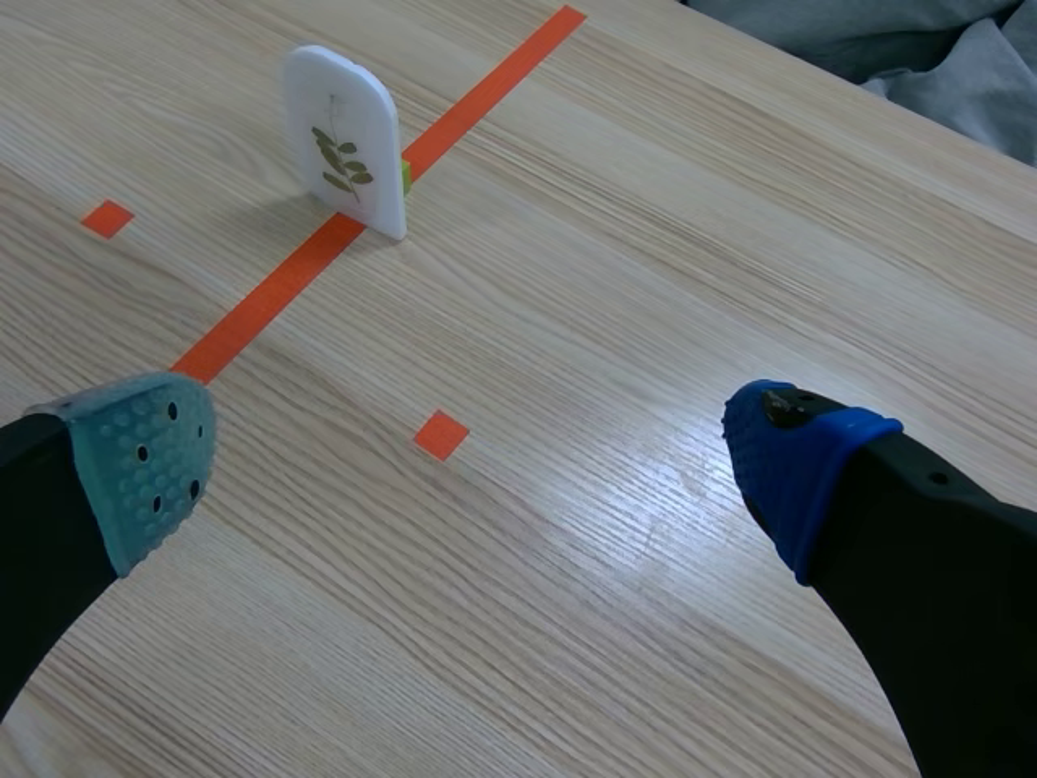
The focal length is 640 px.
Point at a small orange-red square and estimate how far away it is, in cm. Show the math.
Location: (441, 436)
Edges: (428, 451), (453, 420)
Span in pixels = √((453 - 428)² + (451 - 420)²) = 40 px
Real span ≈ 1.9 cm
Distance from the camera = focal length · real span / span in pixels = 640 · 1.9 / 40 = 30.4 cm
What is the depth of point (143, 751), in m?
0.23
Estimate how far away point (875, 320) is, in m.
0.38
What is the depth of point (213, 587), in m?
0.26
